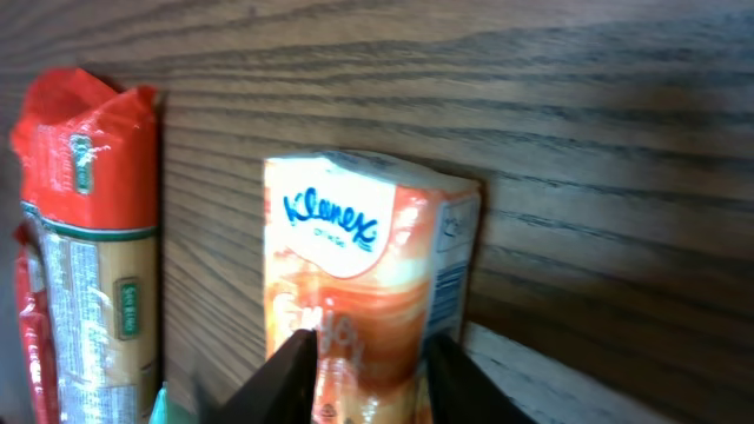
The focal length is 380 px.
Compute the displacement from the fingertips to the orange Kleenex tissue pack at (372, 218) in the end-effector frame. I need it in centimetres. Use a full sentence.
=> In the end effector's own frame, reaching the orange Kleenex tissue pack at (372, 218) takes a move of 0.0 centimetres to the right, 3.6 centimetres up and 0.1 centimetres forward.
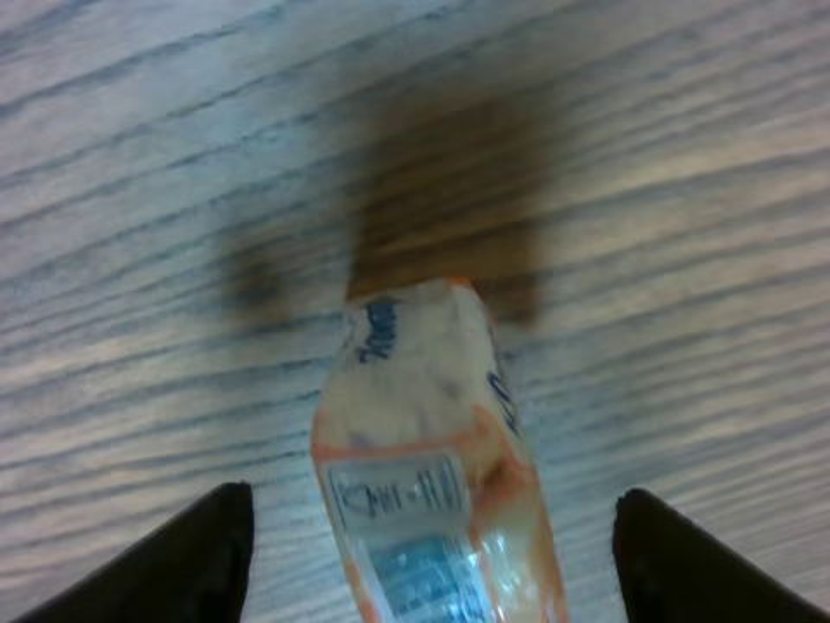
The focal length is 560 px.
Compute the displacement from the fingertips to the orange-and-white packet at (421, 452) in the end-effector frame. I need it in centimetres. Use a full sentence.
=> In the end effector's own frame, reaching the orange-and-white packet at (421, 452) takes a move of 0.2 centimetres to the left, 1.8 centimetres up and 0.6 centimetres back.
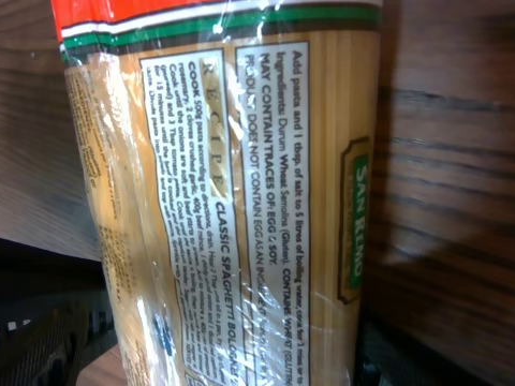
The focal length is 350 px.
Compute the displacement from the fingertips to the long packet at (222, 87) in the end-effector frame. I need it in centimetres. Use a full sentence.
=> In the end effector's own frame, reaching the long packet at (222, 87) takes a move of 0.1 centimetres to the right, 6.3 centimetres up and 1.0 centimetres back.
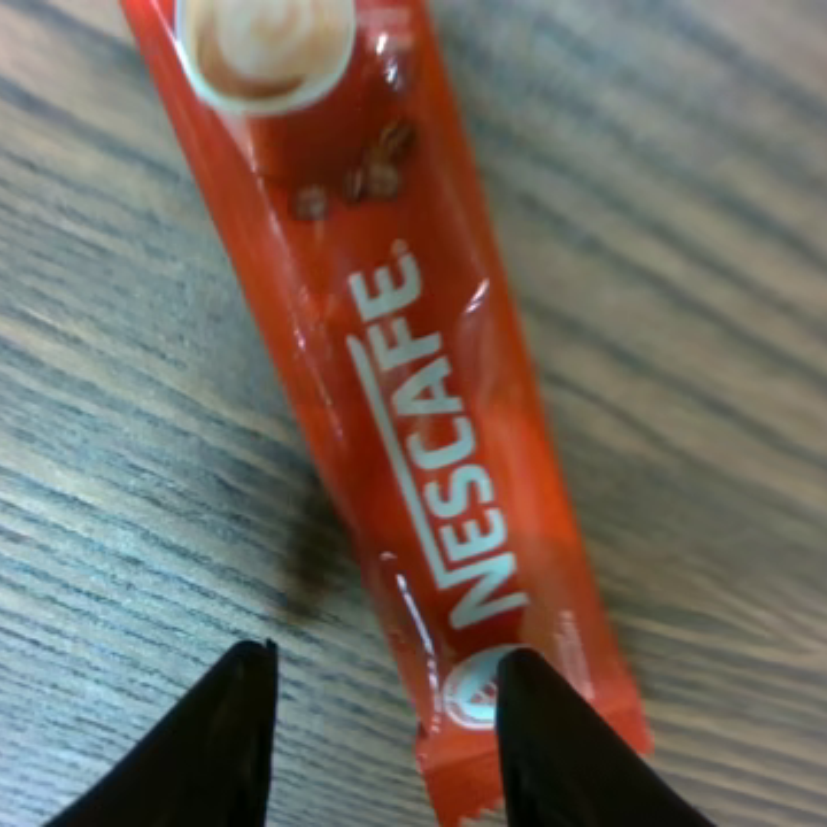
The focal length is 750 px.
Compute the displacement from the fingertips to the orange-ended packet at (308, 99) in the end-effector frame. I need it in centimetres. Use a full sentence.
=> In the end effector's own frame, reaching the orange-ended packet at (308, 99) takes a move of 0.8 centimetres to the left, 6.8 centimetres up and 1.1 centimetres forward.
